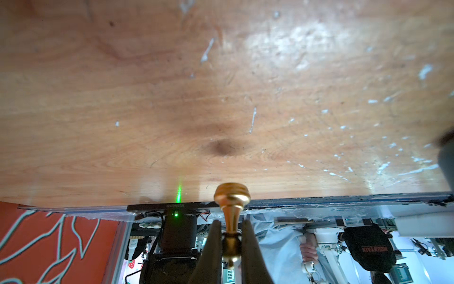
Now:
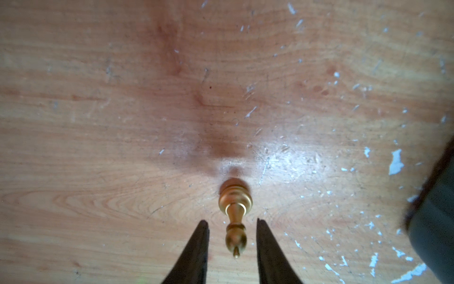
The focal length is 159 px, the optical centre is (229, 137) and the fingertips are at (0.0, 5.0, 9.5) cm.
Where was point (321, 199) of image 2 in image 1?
[331, 134]
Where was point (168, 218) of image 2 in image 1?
[168, 166]
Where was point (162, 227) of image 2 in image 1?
[167, 171]
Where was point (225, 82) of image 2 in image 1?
out of view
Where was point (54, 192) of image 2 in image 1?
[56, 164]
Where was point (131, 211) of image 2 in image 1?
[132, 166]
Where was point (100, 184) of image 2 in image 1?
[87, 155]
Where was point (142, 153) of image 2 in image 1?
[99, 128]
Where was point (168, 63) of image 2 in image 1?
out of view
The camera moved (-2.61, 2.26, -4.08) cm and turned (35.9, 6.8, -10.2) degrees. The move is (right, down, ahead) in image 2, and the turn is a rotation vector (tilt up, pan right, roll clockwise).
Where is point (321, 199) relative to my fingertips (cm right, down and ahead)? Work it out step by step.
Same point in image 1: (331, 134)
Lens distortion: small
Without the rotation = (331, 134) rotated by (-35.9, -6.8, 10.2) degrees = (316, 265)
Disparity in y = 265 - 199 = 66 px
Pixels from centre = 265 - 137 = 128 px
Depth = (focal length × move down - pixels from centre × move ahead) / disparity = (159 × 2.26 - 128 × (-4.08)) / 66 = (359.34 - (-522.24)) / 66 = 881.58 / 66 = 13.4 cm
Right of the camera ≈ 7.8 cm
Down from the camera ≈ 4.9 cm
Offset = (right, down, depth) - fingertips = (7.8, 4.9, 13.4) - (0.0, 5.0, 9.5) = (7.8, -0.1, 3.9) cm
Is that point where the fingertips would close? no
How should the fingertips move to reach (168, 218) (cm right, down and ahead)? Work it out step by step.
Same point in image 1: (168, 166)
Lens distortion: small
Without the rotation = (168, 166) rotated by (-35.9, -6.8, 10.2) degrees = (96, 288)
Disparity in x = 96 - 168 = -72 px
Pixels from centre = 96 - 229 = -133 px
Depth = (focal length × move right - pixels from centre × move ahead) / disparity = (159 × (-2.61) - (-133) × (-4.08)) / (-72) = (-414.99 - 542.64) / (-72) = -957.63 / (-72) = 13.3 cm
Right of the camera ≈ -5.1 cm
Down from the camera ≈ 6.4 cm
Offset = (right, down, depth) - fingertips = (-5.1, 6.4, 13.3) - (0.0, 5.0, 9.5) = (-5.1, 1.4, 3.8) cm
Is that point where the fingertips would close? no
